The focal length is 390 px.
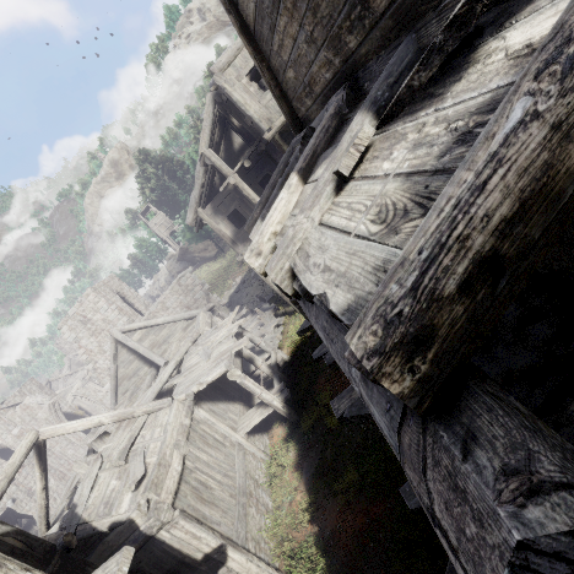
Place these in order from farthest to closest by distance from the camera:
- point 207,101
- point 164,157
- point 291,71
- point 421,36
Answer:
point 164,157, point 207,101, point 291,71, point 421,36

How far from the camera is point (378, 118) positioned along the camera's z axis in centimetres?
341

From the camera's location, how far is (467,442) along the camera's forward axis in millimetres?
1259

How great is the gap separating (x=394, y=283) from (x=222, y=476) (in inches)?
517

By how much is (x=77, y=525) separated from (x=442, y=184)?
12.2m

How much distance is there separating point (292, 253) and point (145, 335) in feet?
70.5

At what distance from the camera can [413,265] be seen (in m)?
1.40

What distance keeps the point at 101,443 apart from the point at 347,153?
16016 millimetres

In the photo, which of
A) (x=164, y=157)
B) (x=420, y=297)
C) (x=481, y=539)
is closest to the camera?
(x=481, y=539)

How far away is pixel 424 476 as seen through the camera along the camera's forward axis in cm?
139

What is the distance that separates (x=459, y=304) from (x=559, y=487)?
0.57m

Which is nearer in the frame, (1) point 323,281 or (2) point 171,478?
(1) point 323,281

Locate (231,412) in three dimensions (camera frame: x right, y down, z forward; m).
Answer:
(-2.36, 5.30, 16.20)

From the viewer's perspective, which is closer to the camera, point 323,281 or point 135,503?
point 323,281

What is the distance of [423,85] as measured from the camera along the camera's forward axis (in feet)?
9.50

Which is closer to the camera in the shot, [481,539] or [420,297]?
[481,539]

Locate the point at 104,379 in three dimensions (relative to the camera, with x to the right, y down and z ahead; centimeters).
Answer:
(-1492, 760, 3116)

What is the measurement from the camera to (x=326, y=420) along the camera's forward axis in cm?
1333

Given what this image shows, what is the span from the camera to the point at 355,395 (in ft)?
19.7

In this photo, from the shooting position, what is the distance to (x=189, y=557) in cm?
1007

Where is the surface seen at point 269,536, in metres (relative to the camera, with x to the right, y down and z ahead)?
(-0.57, 7.81, 11.93)

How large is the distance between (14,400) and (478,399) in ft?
133

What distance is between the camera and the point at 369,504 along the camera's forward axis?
9169 millimetres
